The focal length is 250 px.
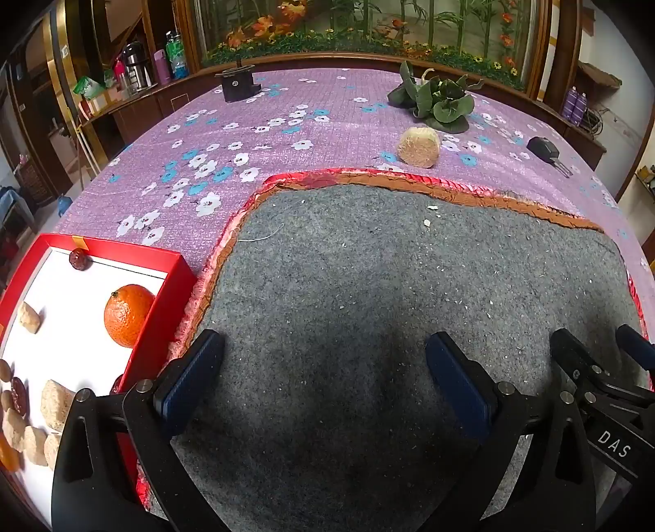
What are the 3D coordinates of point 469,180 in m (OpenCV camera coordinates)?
(0.133, -0.079, 0.193)

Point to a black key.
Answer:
(547, 152)

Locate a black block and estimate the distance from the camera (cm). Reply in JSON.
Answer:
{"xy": [238, 84], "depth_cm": 33.8}

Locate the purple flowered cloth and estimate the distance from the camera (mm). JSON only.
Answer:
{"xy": [246, 135], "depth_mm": 258}

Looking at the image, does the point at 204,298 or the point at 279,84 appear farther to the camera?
the point at 279,84

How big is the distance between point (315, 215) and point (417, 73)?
1216mm

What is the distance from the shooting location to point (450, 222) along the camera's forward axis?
0.515 ft

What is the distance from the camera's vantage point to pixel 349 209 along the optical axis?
0.524 ft

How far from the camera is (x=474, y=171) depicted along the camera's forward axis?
0.675 ft

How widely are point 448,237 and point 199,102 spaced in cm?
51.0

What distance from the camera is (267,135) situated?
25.2 centimetres

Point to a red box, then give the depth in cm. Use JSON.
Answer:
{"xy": [164, 327], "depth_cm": 10.5}

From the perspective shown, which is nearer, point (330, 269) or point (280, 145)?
point (330, 269)

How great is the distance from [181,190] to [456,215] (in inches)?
9.08

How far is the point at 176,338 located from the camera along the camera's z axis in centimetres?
11.1

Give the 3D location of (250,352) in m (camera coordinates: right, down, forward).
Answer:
(-0.034, 0.040, 0.110)

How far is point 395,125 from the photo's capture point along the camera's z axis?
0.26 metres

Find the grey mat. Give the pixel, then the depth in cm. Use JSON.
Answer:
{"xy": [369, 307], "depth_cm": 12.4}

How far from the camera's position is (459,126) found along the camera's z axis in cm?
26.6

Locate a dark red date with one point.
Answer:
(80, 259)

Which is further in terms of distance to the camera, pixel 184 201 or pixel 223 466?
pixel 184 201

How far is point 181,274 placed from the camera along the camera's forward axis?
4.67 inches

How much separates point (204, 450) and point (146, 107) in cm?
158.9
